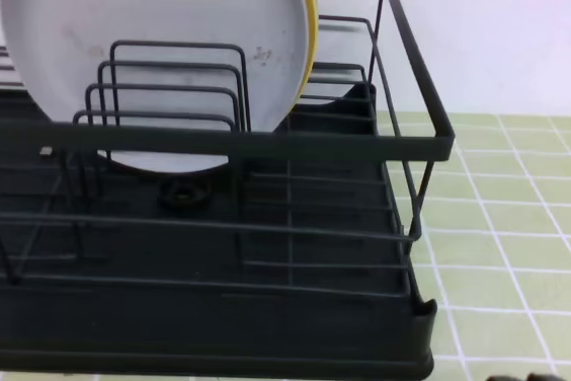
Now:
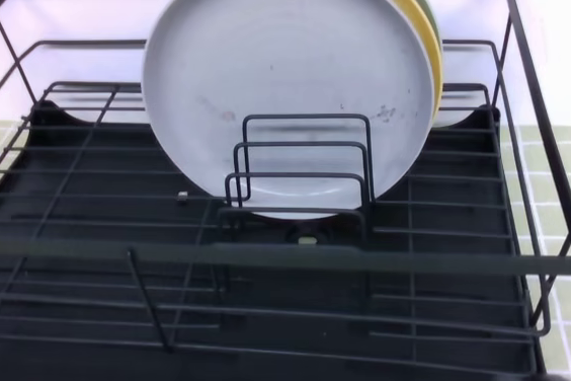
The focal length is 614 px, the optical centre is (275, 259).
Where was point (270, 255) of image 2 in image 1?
[128, 137]
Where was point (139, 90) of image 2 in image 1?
[5, 53]
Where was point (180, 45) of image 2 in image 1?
out of view
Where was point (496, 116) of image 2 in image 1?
[372, 90]
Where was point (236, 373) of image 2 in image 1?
[95, 313]
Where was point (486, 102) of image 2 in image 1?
[362, 79]
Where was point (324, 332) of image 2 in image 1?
[197, 274]
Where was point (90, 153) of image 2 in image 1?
out of view
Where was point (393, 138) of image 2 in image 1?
[270, 83]
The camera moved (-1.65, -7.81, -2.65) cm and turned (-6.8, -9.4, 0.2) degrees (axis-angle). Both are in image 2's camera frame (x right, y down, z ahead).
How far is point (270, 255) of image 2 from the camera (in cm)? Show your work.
Same point in image 1: (128, 137)
Lens distortion: small
Corrected for the turn = (128, 137) rotated by (6.8, 9.4, -0.2) degrees = (228, 63)
Parallax in y = 63 − 255 = -192 px
Pixels from centre = 63 − 259 = -196 px
Depth = (focal length × move down − pixels from centre × move ahead) / parallax = (614 × (-7.81) − (-196) × (-2.65)) / (-192) = (-4795.34 − 519.4) / (-192) = -5314.74 / (-192) = 27.7 cm
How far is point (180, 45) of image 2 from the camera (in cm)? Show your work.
Same point in image 1: out of view, so can't triangulate
Depth ≈ 36.7 cm
